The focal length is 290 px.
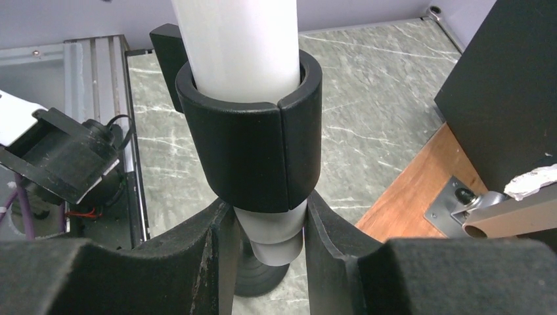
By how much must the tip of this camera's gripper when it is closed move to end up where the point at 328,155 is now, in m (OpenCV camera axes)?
(0.080, -0.020, 0.322)

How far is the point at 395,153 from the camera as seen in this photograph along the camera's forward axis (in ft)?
1.608

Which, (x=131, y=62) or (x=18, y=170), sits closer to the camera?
(x=18, y=170)

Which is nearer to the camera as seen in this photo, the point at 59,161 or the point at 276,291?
the point at 59,161

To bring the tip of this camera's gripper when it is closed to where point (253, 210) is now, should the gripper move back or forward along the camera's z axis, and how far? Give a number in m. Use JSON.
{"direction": "back", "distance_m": 0.053}

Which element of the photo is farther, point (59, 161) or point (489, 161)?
point (489, 161)

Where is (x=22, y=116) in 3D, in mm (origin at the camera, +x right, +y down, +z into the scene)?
(-249, -38, 269)

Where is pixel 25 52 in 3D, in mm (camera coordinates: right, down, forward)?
(-437, -175, 478)

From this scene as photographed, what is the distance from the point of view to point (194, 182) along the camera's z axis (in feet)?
1.375

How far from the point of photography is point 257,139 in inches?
2.98

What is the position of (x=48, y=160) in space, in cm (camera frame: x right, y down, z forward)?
(-22.1, 0.4, 26.4)

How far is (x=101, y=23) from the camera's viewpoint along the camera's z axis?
49.5 cm

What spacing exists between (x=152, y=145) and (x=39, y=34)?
0.288 metres

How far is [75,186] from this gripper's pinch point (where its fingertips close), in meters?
0.236

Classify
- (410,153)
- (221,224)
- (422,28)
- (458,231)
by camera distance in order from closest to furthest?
(221,224) → (458,231) → (410,153) → (422,28)

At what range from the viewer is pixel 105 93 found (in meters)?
0.462

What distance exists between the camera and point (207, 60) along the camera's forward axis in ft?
0.232

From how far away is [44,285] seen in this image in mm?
31

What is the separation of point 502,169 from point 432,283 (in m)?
0.494

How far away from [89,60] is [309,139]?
555 millimetres

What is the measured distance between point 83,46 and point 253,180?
22.60 inches

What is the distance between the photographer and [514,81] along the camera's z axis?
0.347 metres

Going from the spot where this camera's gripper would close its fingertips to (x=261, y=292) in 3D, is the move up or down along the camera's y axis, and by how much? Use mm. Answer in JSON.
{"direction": "down", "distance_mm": 152}

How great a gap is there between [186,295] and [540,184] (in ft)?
0.988

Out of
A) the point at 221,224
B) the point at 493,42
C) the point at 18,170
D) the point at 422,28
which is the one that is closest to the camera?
the point at 221,224

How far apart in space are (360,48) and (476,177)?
333mm

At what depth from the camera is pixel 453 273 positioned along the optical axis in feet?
0.104
